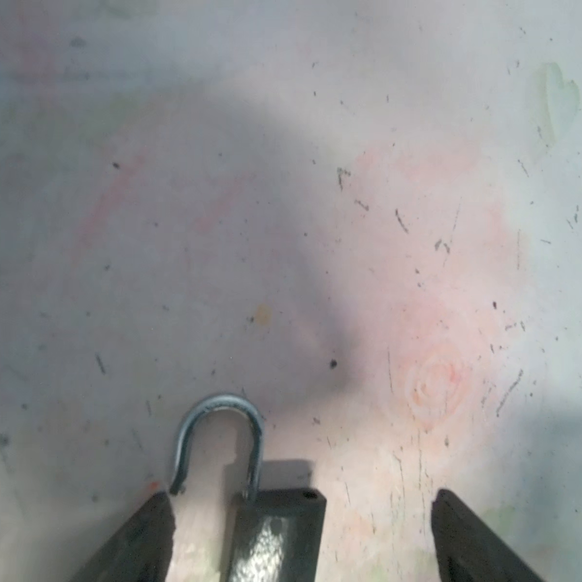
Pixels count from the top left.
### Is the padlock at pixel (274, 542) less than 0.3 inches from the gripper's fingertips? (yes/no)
No

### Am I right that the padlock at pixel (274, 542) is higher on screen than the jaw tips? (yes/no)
No

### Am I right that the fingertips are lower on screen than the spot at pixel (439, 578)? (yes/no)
No

